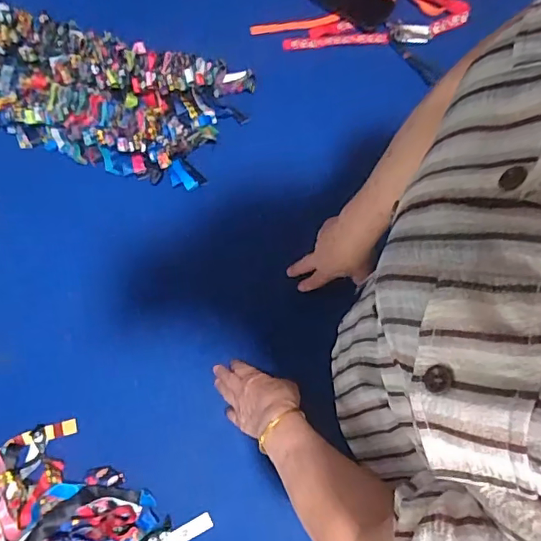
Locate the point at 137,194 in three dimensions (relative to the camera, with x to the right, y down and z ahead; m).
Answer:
(-0.224, -0.122, 0.857)

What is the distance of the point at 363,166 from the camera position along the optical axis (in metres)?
0.893

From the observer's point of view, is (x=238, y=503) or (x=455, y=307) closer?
(x=455, y=307)

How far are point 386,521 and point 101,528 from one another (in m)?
0.441

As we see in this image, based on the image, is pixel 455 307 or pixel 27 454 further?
pixel 27 454

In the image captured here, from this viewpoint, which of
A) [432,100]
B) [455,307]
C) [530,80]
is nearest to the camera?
[455,307]

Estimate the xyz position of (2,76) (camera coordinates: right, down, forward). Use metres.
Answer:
(-0.467, -0.329, 0.915)

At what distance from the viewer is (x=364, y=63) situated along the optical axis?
964 millimetres

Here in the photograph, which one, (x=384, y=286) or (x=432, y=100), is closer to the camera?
(x=384, y=286)

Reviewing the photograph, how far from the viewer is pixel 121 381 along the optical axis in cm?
76.9

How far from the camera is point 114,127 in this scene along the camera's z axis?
0.874 m

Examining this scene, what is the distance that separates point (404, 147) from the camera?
21.13 inches

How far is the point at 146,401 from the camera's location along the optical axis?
76.3 cm

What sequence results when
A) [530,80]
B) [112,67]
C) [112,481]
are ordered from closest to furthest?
[530,80] < [112,481] < [112,67]

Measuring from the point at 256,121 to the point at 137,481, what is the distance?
0.626 metres

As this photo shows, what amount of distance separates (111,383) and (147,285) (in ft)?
0.558

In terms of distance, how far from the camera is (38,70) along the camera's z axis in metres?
0.922

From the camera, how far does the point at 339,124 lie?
919mm

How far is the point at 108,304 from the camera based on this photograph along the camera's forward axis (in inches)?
31.79

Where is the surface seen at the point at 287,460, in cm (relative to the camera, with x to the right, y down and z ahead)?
(1.6, 19.2, 48.0)

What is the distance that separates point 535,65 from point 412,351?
15.0 centimetres

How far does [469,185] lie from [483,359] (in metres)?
0.095

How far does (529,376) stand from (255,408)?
0.437 metres
